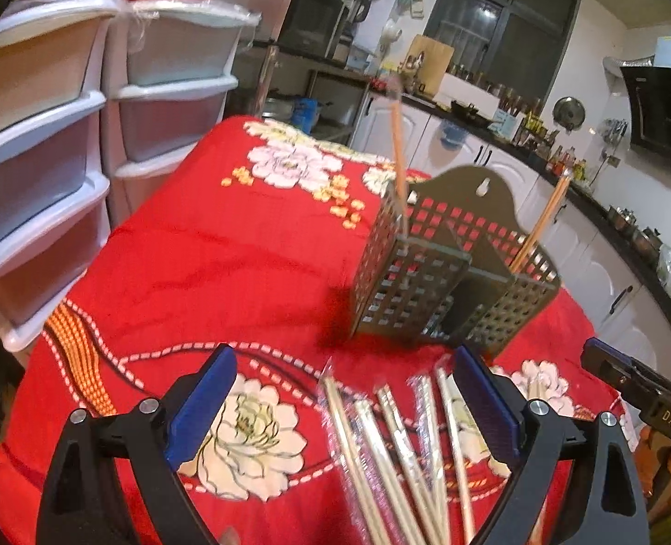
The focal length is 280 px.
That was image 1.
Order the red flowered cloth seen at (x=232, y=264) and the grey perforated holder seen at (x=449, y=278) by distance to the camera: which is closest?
grey perforated holder
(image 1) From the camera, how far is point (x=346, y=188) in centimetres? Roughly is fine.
45
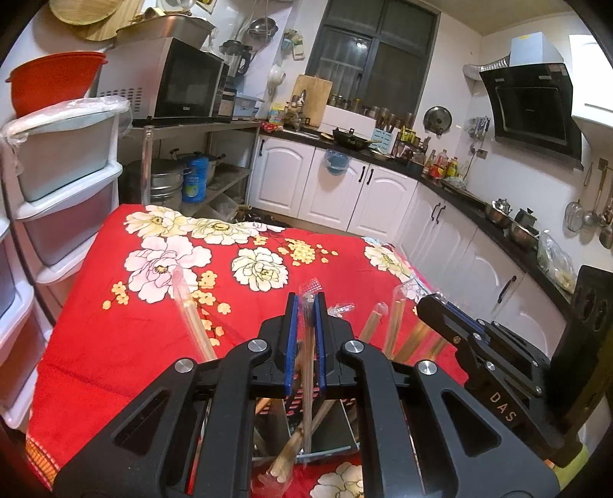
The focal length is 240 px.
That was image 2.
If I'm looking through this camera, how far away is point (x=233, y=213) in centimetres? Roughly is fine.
136
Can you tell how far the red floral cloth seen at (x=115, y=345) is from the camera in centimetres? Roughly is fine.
22
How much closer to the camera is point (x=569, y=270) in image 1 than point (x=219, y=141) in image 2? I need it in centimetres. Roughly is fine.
62
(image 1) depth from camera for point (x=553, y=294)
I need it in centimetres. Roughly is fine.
21
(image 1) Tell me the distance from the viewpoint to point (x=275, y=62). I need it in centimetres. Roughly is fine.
57
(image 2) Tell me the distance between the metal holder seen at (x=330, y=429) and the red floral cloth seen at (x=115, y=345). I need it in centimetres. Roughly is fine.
28
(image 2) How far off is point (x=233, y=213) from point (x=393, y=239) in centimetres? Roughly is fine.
129
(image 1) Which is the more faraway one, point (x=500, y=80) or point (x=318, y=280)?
point (x=500, y=80)
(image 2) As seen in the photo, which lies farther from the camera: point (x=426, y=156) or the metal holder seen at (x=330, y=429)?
point (x=426, y=156)
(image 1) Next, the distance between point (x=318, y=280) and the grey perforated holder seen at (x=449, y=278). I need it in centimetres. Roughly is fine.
13
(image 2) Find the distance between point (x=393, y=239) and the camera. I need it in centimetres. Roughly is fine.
189
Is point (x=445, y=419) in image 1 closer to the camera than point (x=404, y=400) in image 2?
no
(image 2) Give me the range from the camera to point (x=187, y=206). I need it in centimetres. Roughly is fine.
91
